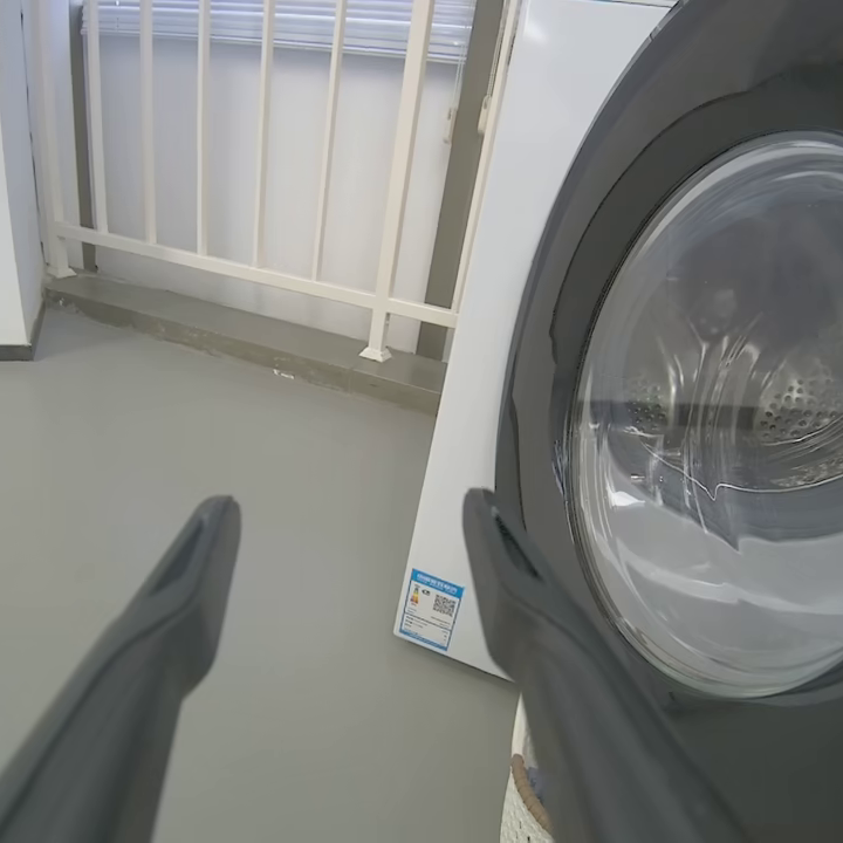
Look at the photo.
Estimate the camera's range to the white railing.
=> 132.3 cm
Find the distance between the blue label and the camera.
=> 67.0 cm
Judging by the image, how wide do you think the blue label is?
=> 6.5 cm
